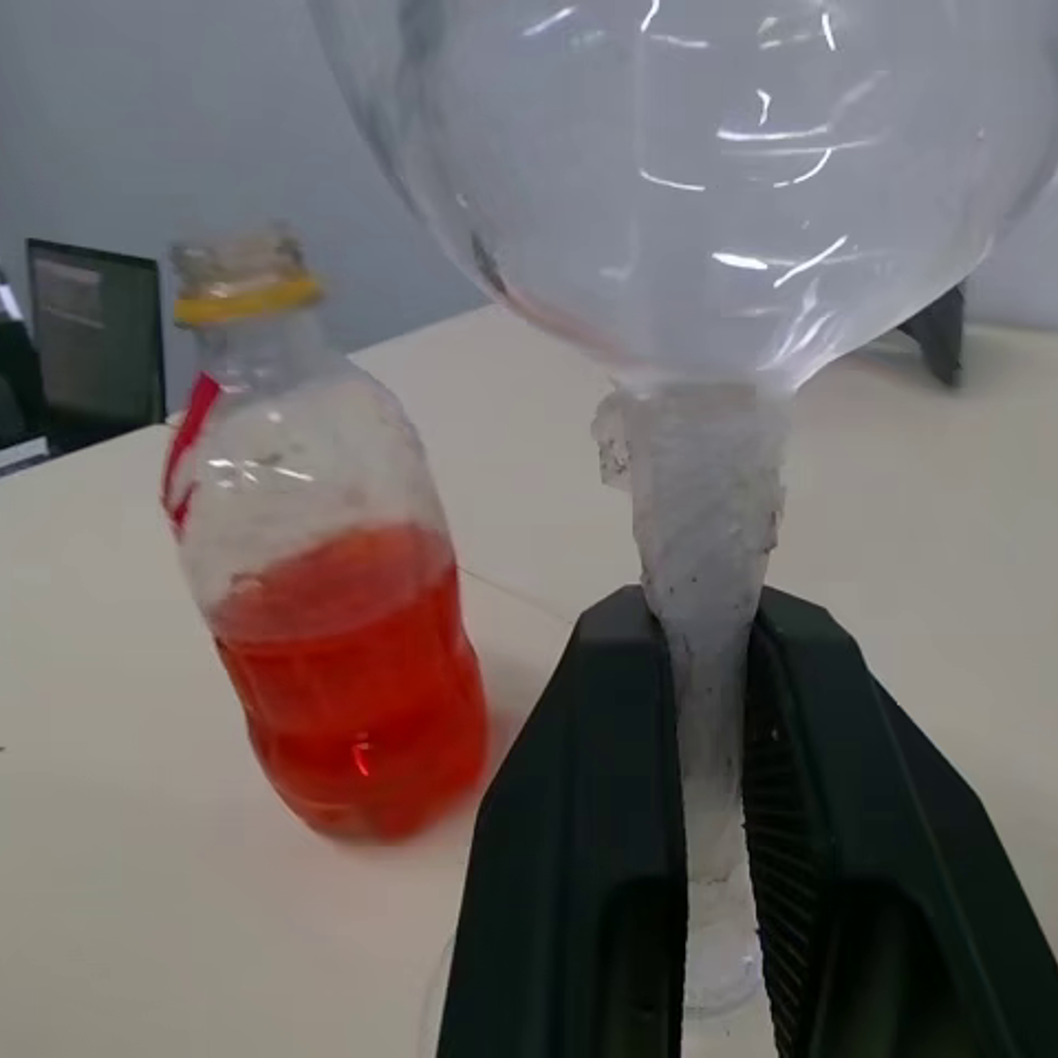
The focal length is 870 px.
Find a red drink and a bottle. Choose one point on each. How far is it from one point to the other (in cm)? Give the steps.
Red drink: pixel (342, 644), depth ≈ 20.7 cm
Bottle: pixel (303, 508), depth ≈ 19.4 cm
Gap in the image plane ≈ 3.3 cm
Depth gap = 20.7 − 19.4 = 1.3 cm
Total distance = √(gap in the image plane² + depth gap²) = √(3.3² + 1.3²) = 3.5 cm
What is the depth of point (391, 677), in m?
0.21
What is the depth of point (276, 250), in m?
0.19
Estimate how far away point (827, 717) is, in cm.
6.8
